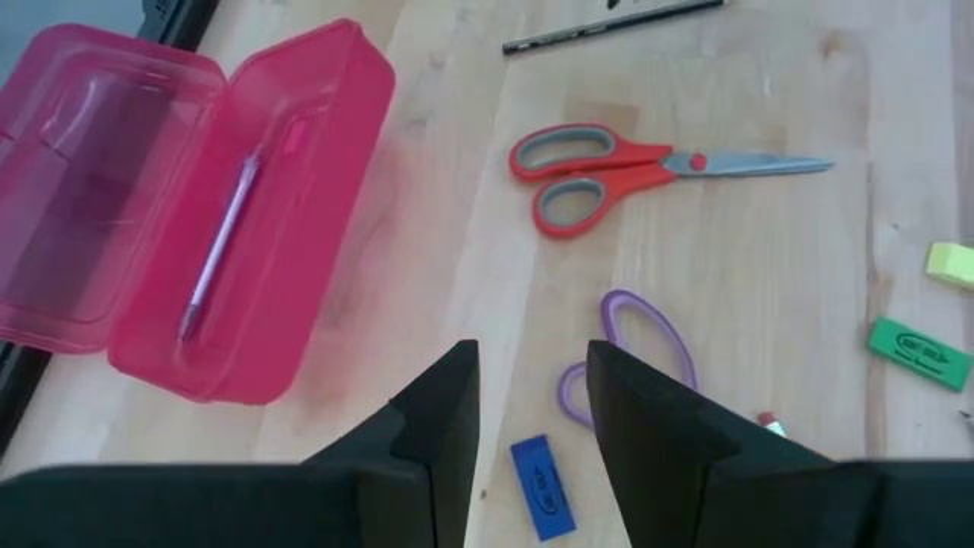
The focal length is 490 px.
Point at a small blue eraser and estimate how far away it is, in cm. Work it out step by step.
Position in the image: (542, 489)
Opposite edges: (523, 494), (561, 481)
Span in the image = √((561 − 523)² + (494 − 481)²) = 40 px
Actual span ≈ 2.1 cm
Depth = focal length × actual span / span in the image = 490 × 2.1 / 40 = 25.7 cm
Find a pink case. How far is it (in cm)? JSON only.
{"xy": [133, 130], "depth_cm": 35.3}
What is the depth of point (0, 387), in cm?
29.8
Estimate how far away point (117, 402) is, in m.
0.307
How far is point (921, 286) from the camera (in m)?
0.270
